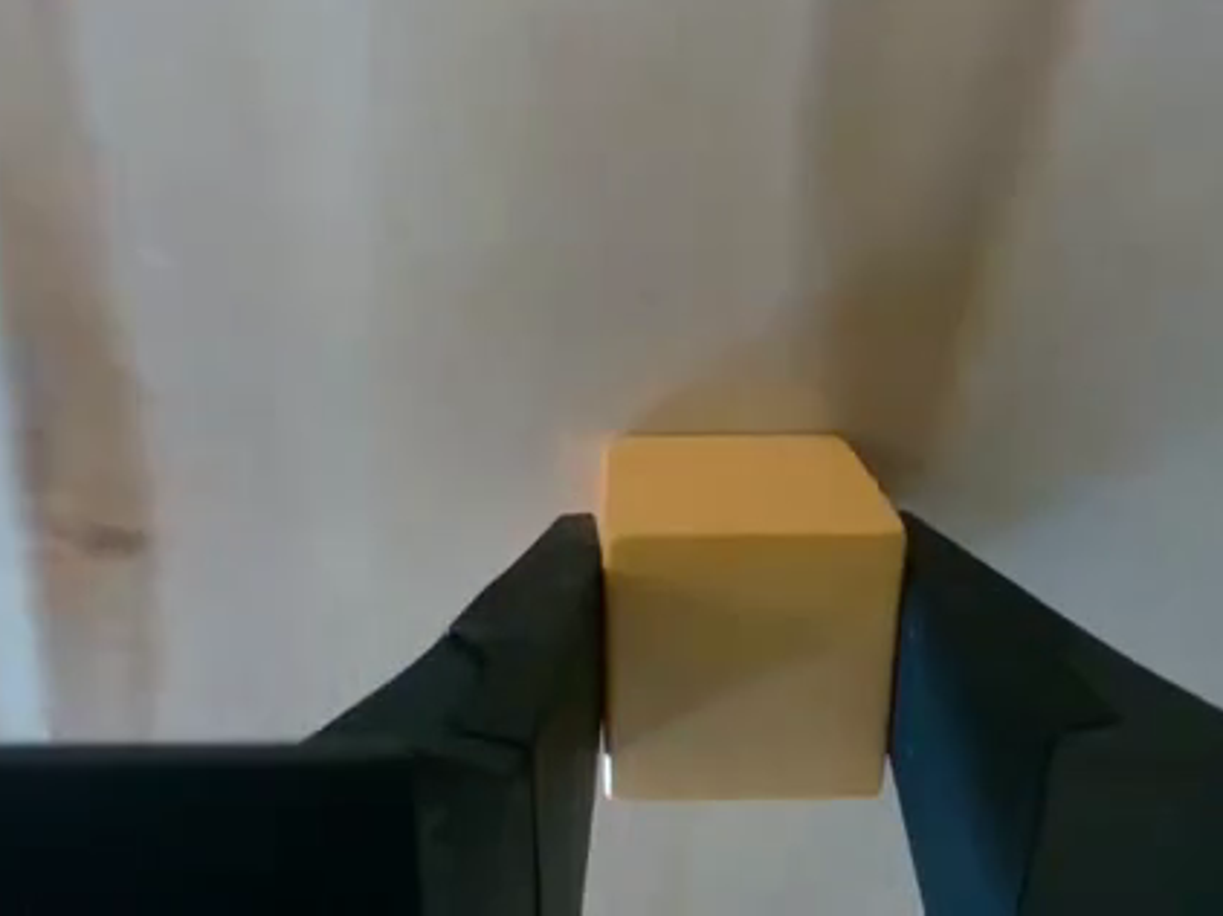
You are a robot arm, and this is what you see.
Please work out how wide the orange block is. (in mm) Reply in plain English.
Maybe 27 mm.
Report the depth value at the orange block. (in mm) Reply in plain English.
Estimated at 86 mm.
